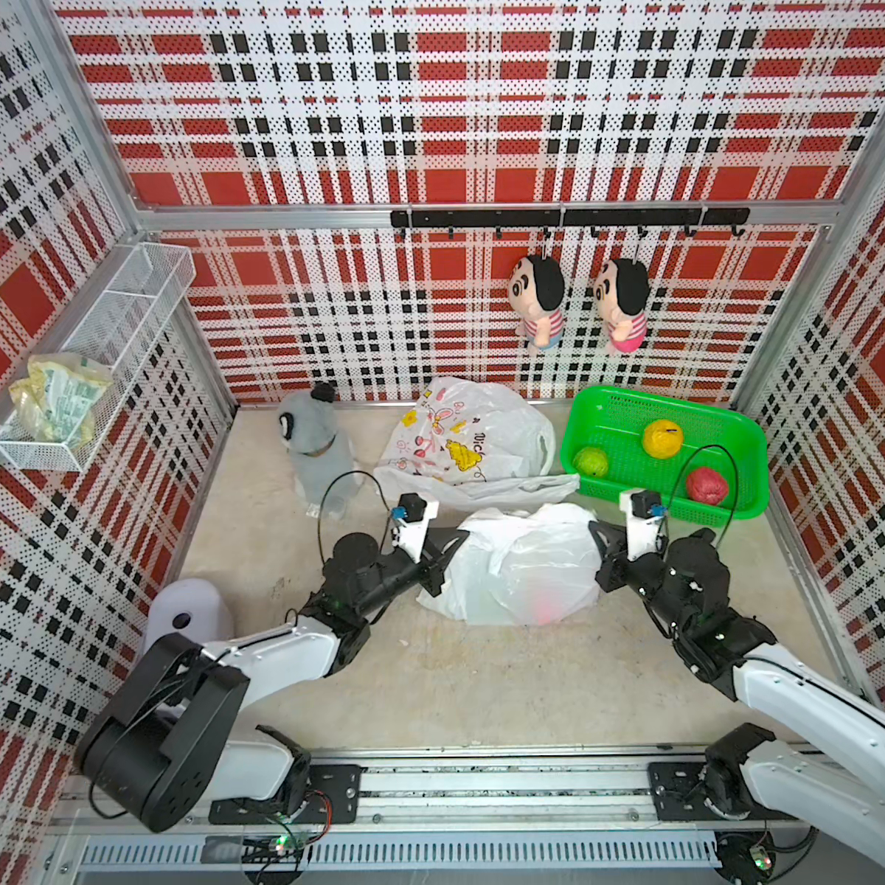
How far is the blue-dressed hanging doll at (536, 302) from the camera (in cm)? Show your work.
Edge pixels: (536, 256), (536, 349)
True size ~ 16.0 cm
Size in pixels = 349 - 256 = 93 px
Focal length ~ 540 px
Depth = focal length * true size / size in pixels = 540 * 16.0 / 93 = 92.9 cm
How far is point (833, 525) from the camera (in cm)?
98.3
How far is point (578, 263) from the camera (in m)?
1.02
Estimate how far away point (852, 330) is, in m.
0.93
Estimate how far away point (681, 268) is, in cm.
102.3
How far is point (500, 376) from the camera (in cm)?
125.3
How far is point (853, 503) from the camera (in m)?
0.93
